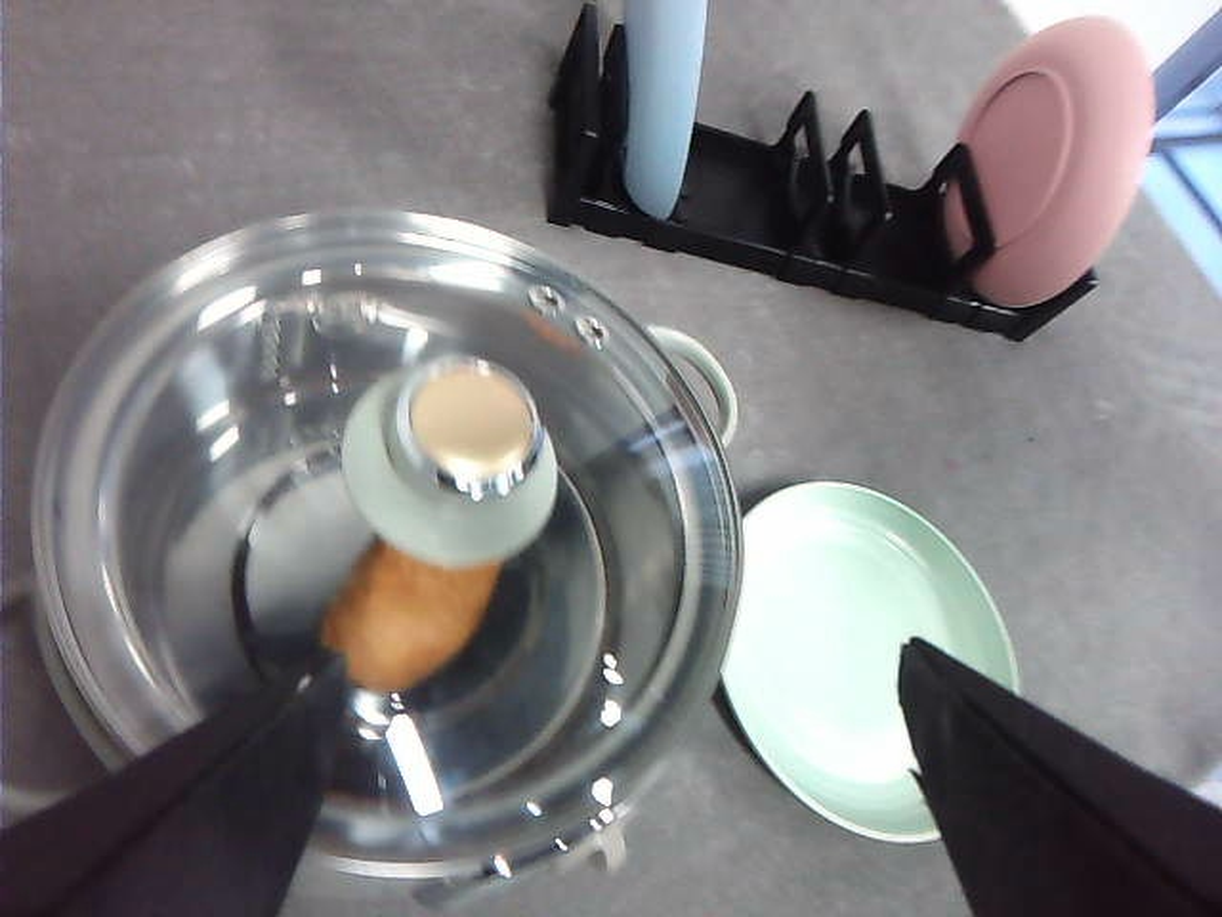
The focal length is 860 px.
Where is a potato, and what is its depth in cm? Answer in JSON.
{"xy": [401, 612], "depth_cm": 32.7}
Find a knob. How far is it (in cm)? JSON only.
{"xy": [453, 459], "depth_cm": 26.1}
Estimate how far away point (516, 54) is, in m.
0.650
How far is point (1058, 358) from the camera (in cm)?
73.0
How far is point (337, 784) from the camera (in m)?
0.346
